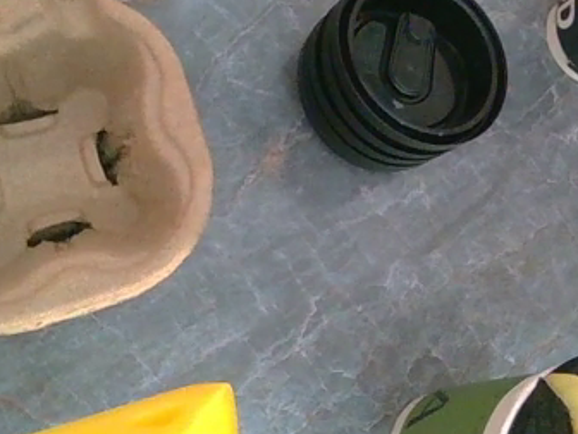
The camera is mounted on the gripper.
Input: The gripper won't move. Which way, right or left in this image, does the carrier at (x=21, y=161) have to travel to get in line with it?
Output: Right
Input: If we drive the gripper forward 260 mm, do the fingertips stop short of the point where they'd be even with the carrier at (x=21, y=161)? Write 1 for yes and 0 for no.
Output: 0
